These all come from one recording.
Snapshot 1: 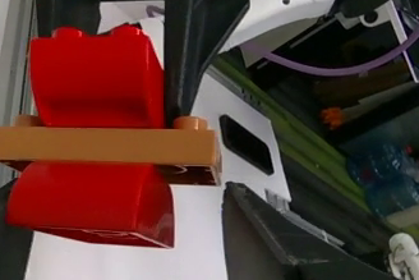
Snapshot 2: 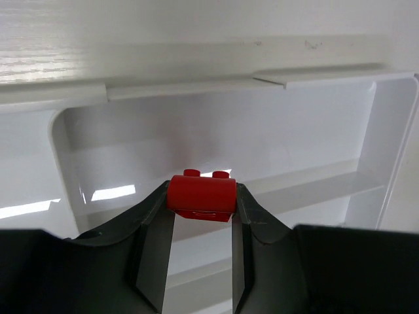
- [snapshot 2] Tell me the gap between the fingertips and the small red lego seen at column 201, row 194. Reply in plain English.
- The small red lego seen at column 201, row 194 is located 1.3 inches from the end effector's fingertips.
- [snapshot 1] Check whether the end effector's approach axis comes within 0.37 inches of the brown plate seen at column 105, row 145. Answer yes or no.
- no
